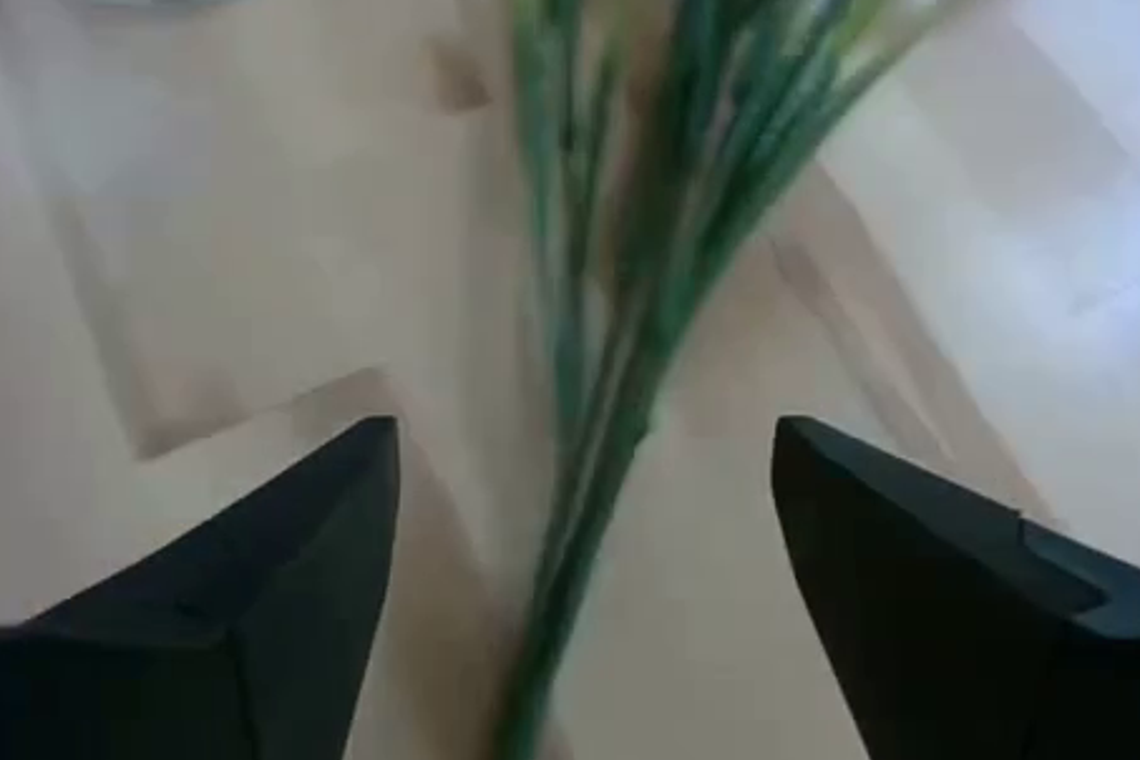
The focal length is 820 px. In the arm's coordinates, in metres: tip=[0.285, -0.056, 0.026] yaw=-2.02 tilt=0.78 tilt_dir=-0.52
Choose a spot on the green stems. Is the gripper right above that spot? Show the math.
Green stems: at (607, 378)
Spot straight below the gripper: (574, 511)
Error right in the image ≈ 0.006 m
Error up in the image ≈ 0.025 m
Image right, in the arm's axes = (cos(yaw), sin(yaw)) = (cos(-2.02), sin(-2.02)) = (-0.434, -0.901)
Image up, in the arm's axes = (-sin(yaw), cos(yaw)) = (0.901, -0.434)
Move = error right · image right + error up · image up = 0.006 · (-0.434, -0.901) + 0.025 · (0.901, -0.434) = (0.020, -0.016) m
Target = tip + move = (0.285, -0.056) + (0.020, -0.016) = (0.305, -0.072) m
Distance to move = √(0.020² + (-0.016)²) = 0.026 m
Lined up (within 0.02 m)? 0.026 ≥ 0.02, so no
